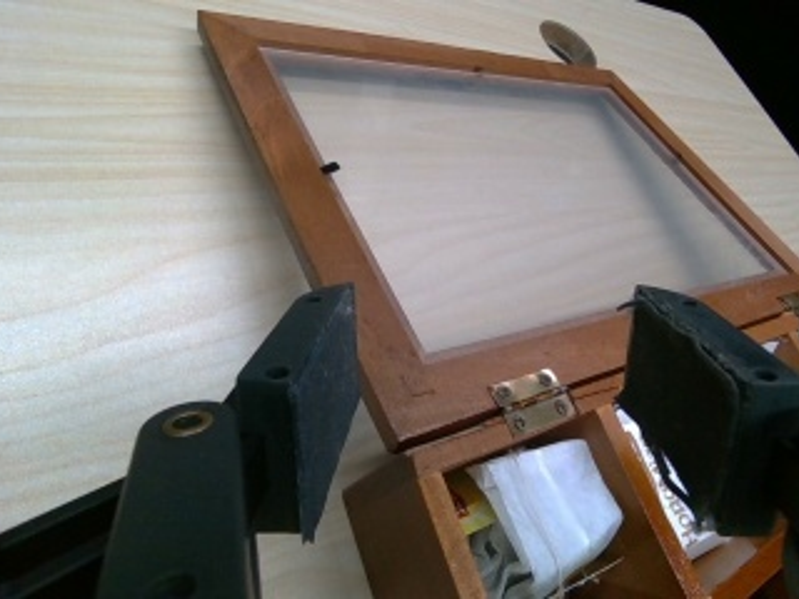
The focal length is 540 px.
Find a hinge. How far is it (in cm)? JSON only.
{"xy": [533, 398], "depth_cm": 15.1}
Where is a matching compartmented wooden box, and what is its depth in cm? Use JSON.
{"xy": [490, 190], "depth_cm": 26.6}
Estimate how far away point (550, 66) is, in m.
0.33
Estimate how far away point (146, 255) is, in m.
0.17
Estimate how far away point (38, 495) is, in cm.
13.0
